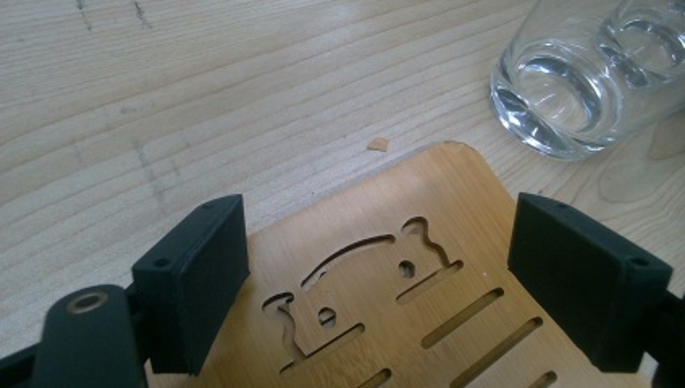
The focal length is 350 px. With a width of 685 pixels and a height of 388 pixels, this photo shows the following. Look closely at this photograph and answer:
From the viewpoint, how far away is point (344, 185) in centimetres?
13.8

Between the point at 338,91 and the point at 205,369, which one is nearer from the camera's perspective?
the point at 205,369

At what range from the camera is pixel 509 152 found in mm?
158

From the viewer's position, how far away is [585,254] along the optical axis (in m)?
0.070

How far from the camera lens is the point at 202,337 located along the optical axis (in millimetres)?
68

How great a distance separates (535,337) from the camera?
0.118 meters

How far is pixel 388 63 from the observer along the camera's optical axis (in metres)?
0.166

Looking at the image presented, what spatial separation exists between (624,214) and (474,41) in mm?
110

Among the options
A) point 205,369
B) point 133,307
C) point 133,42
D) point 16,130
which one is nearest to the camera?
point 133,307

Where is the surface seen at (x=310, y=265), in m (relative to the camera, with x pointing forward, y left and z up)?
(0.117, 0.011, -0.024)

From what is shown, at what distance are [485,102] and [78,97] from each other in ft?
0.567

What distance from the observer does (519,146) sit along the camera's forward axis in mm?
161

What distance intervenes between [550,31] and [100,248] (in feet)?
0.692

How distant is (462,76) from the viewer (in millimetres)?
172

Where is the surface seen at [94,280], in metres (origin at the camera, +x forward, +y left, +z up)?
(0.109, 0.078, -0.027)

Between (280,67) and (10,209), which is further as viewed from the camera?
(280,67)

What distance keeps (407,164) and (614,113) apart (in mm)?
107

